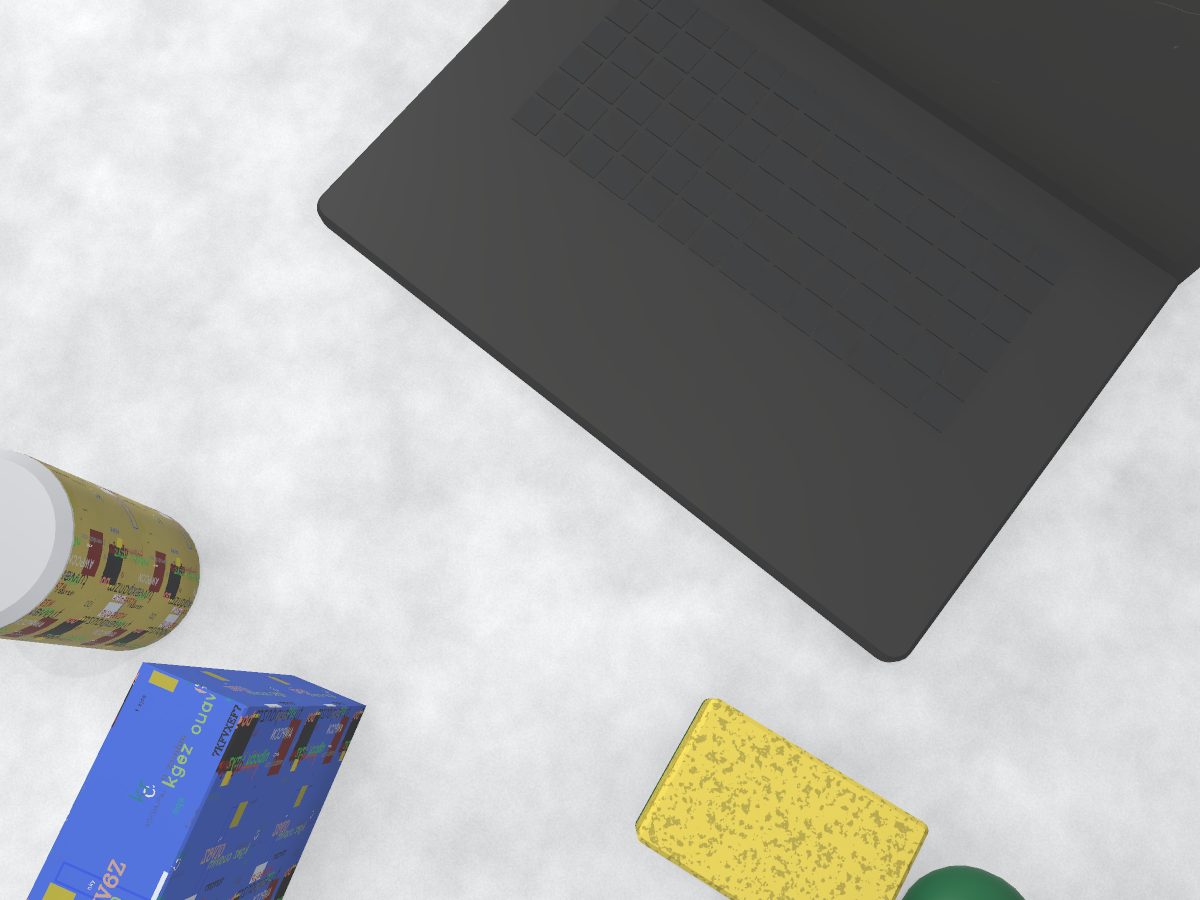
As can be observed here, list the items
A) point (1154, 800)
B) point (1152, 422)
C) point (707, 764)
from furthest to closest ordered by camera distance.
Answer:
point (1152, 422) > point (1154, 800) > point (707, 764)

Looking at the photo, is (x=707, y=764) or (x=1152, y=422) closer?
(x=707, y=764)

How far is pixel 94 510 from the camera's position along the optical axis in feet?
1.24

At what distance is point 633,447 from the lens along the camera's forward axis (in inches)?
18.57

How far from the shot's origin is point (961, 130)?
0.51 metres

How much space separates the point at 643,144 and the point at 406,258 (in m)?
0.13

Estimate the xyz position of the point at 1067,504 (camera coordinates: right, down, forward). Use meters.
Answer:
(0.219, 0.026, 0.475)

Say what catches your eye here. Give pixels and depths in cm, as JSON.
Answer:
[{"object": "laptop", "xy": [806, 253], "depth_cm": 49.3}]

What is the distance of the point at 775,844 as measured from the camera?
0.41 m

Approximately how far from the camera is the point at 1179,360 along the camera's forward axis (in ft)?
1.61

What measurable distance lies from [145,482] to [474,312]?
0.578ft

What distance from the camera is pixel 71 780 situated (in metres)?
0.45

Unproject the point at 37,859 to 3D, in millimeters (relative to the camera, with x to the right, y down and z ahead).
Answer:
(-246, 179, 442)

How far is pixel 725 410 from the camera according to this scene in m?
0.47

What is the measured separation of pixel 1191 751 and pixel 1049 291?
0.22 m

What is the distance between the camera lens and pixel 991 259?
19.35 inches

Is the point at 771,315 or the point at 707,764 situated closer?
the point at 707,764

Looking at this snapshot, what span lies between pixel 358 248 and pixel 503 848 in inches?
11.44
